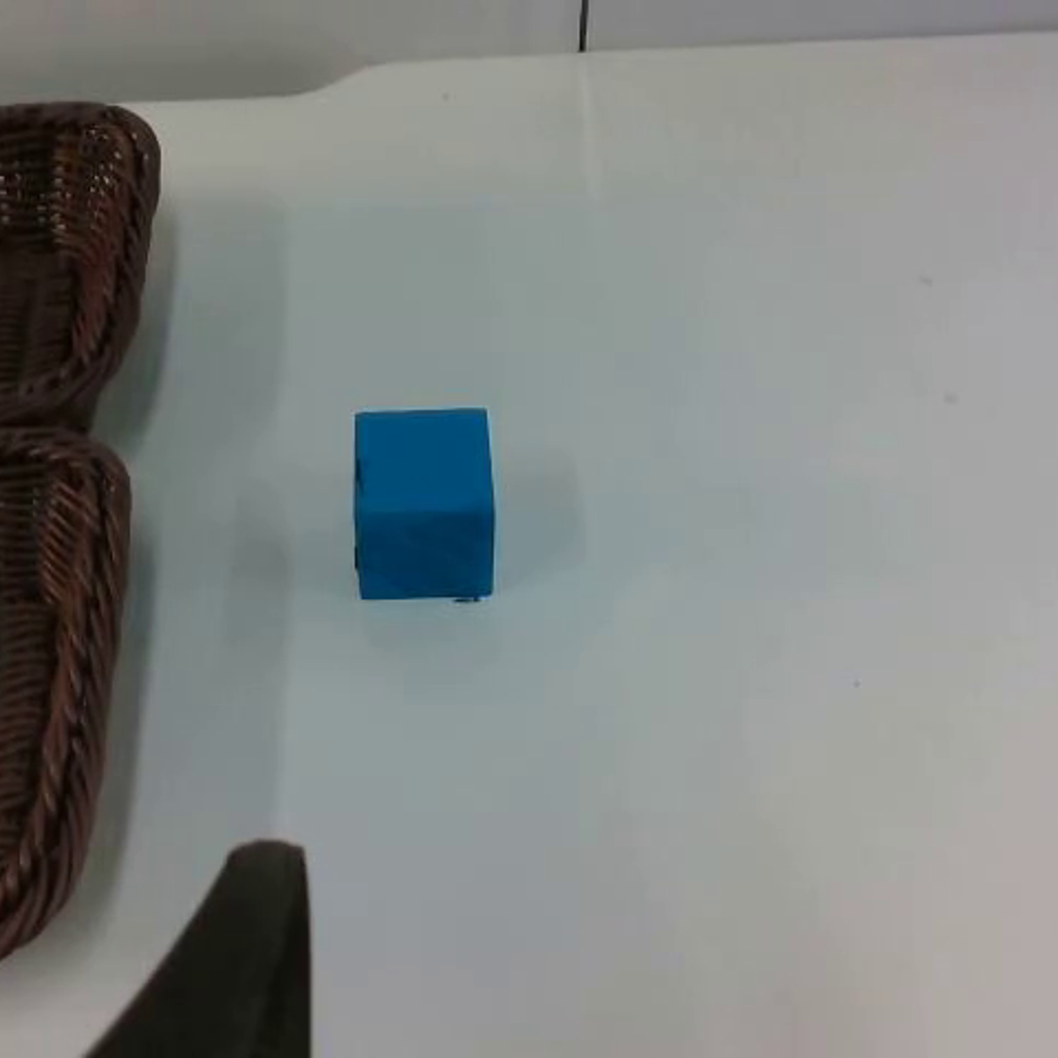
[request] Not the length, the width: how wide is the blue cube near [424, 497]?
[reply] 1.8 inches
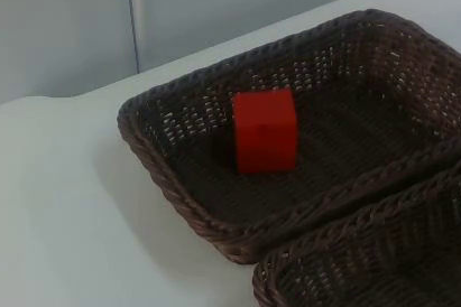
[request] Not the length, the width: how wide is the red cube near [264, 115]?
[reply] 1.9 inches
